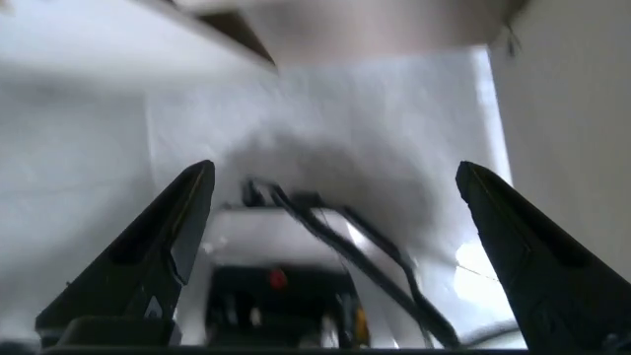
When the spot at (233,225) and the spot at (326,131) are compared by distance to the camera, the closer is the spot at (233,225).
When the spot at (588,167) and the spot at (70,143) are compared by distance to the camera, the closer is the spot at (588,167).
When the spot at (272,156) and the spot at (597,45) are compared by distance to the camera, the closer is the spot at (597,45).
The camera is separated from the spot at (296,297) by 57.9 cm.
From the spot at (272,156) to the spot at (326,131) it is 15.3 cm.
